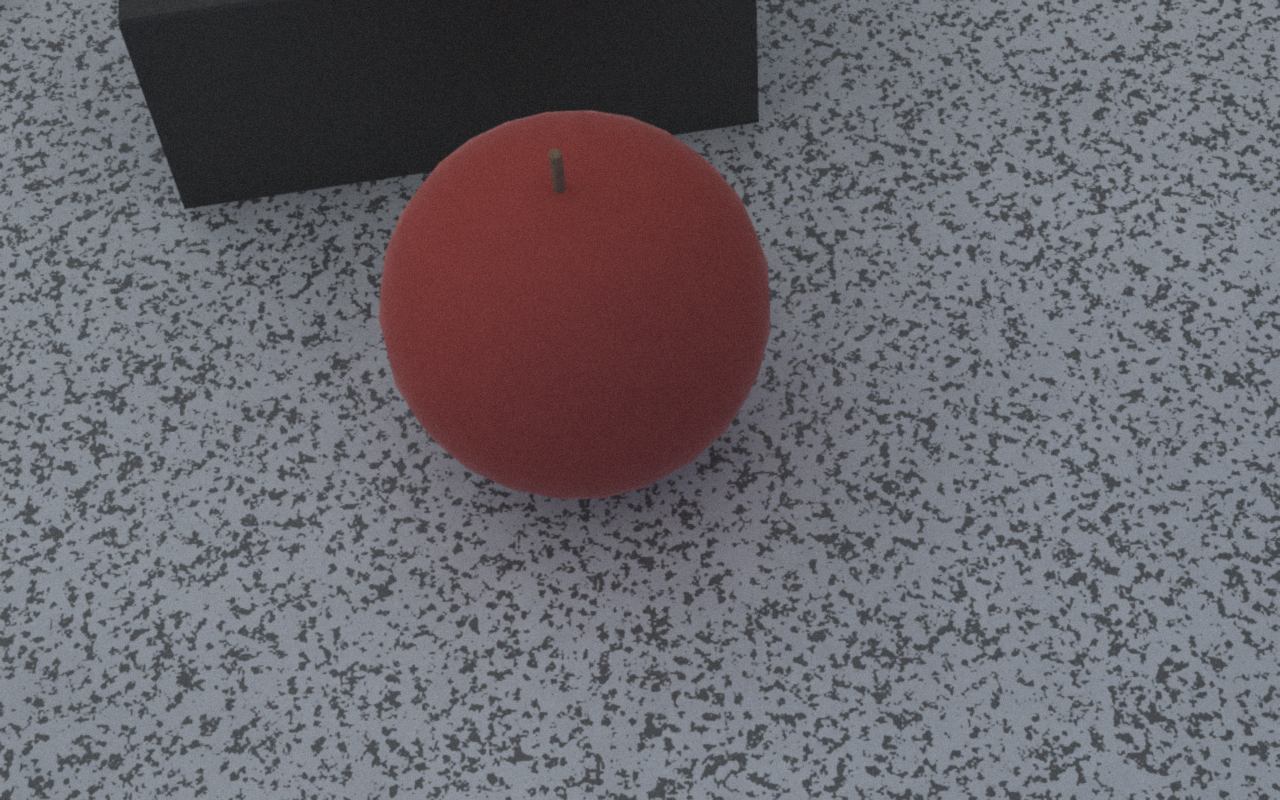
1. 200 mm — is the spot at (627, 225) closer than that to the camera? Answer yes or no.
no
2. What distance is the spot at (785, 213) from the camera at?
approx. 504 mm
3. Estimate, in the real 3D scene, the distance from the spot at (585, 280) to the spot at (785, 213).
approx. 108 mm
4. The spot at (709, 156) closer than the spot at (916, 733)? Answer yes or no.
no
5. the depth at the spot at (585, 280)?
approx. 408 mm
